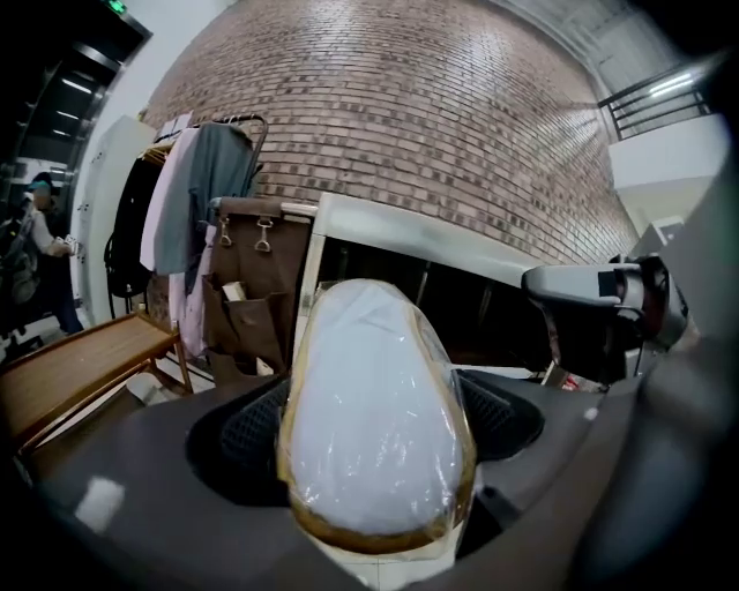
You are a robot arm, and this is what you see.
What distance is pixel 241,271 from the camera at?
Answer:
33.8 centimetres.
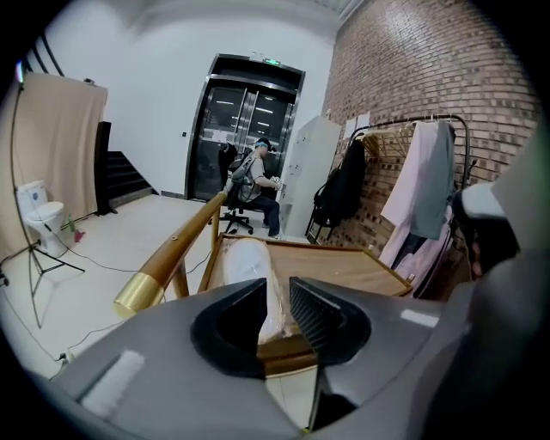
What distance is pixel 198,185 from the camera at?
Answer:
260.4 centimetres.
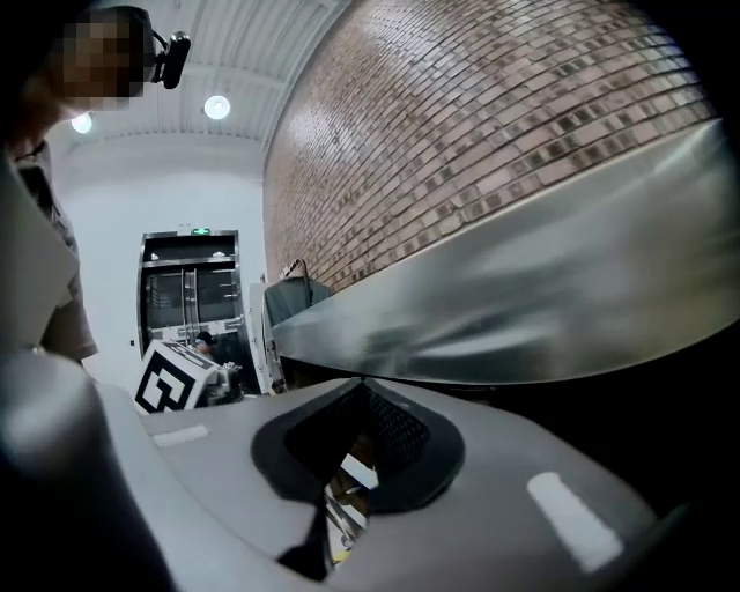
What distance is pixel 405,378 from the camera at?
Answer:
11.8 centimetres.
